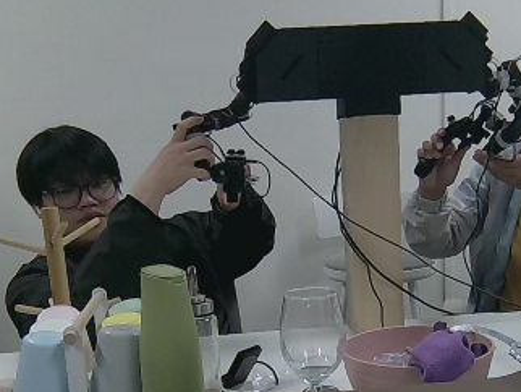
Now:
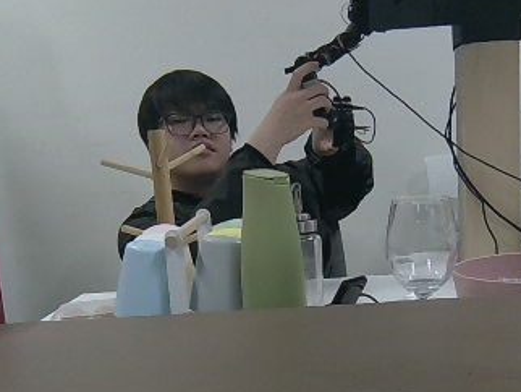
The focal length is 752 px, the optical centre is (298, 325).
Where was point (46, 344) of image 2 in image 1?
out of view
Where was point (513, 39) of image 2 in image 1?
[393, 113]
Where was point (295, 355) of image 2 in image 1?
out of view
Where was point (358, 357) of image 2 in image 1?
out of view
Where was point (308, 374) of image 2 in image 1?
out of view
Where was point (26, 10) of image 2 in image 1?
out of view
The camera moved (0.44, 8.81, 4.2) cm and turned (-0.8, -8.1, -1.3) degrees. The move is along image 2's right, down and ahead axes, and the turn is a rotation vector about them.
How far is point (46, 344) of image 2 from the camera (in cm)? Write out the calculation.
Same point in image 1: out of view, so can't triangulate
Estimated depth: about 67.1 cm
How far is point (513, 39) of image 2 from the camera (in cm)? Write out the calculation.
Same point in image 1: (393, 113)
Lens distortion: small
Without the rotation = (393, 113) rotated by (0.8, 8.1, 1.3) degrees = (509, 99)
Disparity in y = 99 - 39 = 60 px
Pixels from centre = 99 - 325 = -226 px
Depth = (focal length * move down - pixels from centre * move ahead) / disparity = (752 * 8.81 - (-226) * 4.2) / 60 = (6625.12 - (-949.2)) / 60 = 7574.32 / 60 = 126.2 cm
